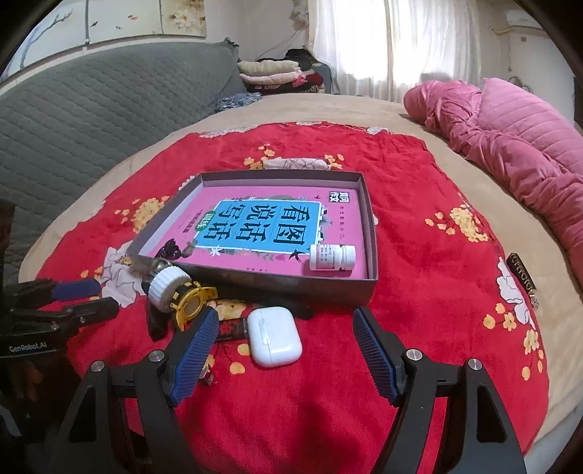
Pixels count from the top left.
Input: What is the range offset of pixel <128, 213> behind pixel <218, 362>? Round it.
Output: Approximately 19 cm.
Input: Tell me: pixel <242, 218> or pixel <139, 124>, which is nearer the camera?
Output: Pixel <242, 218>.
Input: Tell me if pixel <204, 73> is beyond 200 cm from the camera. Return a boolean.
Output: false
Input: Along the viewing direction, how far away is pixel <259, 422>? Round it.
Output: The camera is 13 cm from pixel <259, 422>.
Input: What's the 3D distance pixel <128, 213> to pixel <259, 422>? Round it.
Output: It's about 43 cm.
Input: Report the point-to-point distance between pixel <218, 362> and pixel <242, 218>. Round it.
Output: 20 cm
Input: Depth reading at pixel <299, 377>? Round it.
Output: Pixel <299, 377> sits about 17 cm away.
